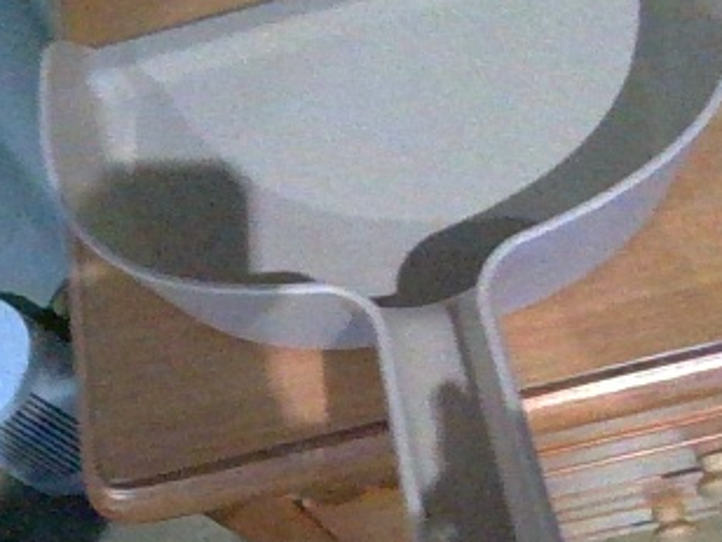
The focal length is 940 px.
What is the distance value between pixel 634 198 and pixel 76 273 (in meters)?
0.191

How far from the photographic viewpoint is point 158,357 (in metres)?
0.310

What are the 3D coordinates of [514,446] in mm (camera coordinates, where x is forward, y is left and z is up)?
(197, -32, -37)

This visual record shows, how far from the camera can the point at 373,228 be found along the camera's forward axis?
32.6 cm

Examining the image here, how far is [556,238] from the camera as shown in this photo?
9.76 inches

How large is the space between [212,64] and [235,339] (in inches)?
4.50

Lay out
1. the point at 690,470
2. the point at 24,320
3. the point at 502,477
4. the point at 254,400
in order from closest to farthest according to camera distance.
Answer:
the point at 502,477 < the point at 254,400 < the point at 690,470 < the point at 24,320

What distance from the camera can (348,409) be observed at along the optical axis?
0.291 metres

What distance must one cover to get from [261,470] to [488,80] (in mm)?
160

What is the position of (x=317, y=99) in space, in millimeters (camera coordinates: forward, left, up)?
(351, 16, 62)

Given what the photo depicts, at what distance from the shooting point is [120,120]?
350 millimetres

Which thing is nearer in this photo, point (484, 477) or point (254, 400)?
point (484, 477)

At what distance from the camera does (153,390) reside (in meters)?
0.304

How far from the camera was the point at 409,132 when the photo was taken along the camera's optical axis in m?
0.340

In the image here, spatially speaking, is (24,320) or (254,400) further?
(24,320)

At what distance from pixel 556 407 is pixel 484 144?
0.098 metres

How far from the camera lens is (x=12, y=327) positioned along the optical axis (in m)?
0.684

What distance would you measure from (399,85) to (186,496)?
6.48 inches

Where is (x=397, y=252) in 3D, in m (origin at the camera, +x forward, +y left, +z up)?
(0.319, -0.012, 0.006)

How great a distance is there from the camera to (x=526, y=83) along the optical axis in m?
0.341

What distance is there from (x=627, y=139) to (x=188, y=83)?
0.160m

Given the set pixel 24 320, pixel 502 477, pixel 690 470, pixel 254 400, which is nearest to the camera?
pixel 502 477

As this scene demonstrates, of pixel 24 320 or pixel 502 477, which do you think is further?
pixel 24 320
